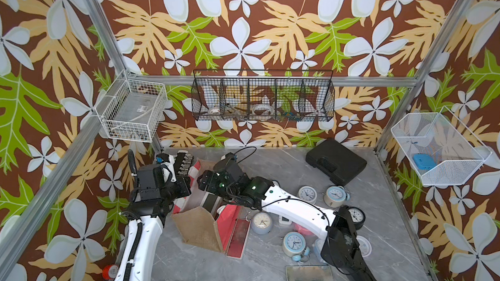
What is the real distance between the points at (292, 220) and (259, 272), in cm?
37.2
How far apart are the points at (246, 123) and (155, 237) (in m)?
0.759
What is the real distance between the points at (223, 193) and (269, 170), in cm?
46.5
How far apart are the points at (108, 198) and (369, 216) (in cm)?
104.4
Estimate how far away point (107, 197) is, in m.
0.846
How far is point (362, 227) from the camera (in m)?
0.946
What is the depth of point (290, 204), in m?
0.574
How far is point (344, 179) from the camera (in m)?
1.035
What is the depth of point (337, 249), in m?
0.506
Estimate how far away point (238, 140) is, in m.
1.234
